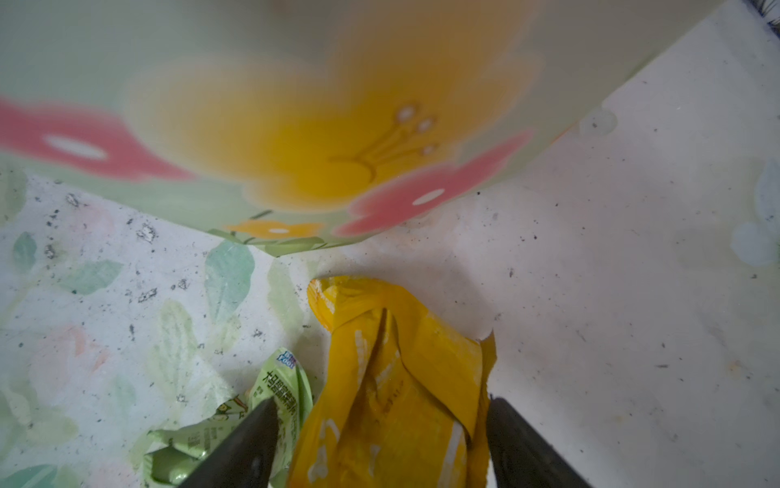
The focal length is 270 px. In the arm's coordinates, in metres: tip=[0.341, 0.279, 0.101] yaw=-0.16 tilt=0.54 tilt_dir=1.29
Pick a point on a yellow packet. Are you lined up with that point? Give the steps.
Yellow packet: at (400, 372)
Going straight down, the gripper lands at: (377, 401)
Offset right in the picture ~ 0.010 m
Offset up in the picture ~ 0.007 m
Picture right, in the arm's axes = (cos(yaw), sin(yaw)) = (cos(-0.16), sin(-0.16)) = (0.987, -0.159)
Picture up, in the arm's axes = (-sin(yaw), cos(yaw)) = (0.159, 0.987)
Move = offset right * picture right + offset up * picture up = 0.010 * (0.987, -0.159) + 0.007 * (0.159, 0.987) = (0.011, 0.005) m
New position = tip + move = (0.341, 0.279) + (0.011, 0.005) = (0.352, 0.284) m
Distance to move = sqrt(0.011**2 + 0.005**2) = 0.012 m
Lined up (within 0.02 m)? 0.012 < 0.02, so yes
